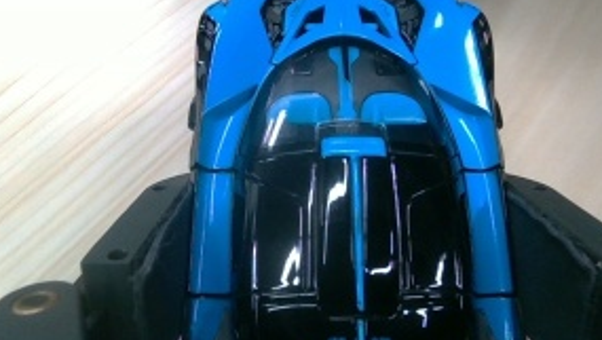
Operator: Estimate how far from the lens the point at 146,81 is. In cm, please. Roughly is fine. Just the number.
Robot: 20
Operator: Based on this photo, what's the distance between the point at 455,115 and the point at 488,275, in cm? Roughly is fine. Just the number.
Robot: 3
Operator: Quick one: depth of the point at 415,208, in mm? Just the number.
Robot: 75
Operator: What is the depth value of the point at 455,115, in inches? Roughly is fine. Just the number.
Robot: 3
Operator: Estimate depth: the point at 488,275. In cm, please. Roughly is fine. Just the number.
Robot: 8
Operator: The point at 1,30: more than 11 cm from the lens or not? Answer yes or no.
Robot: yes
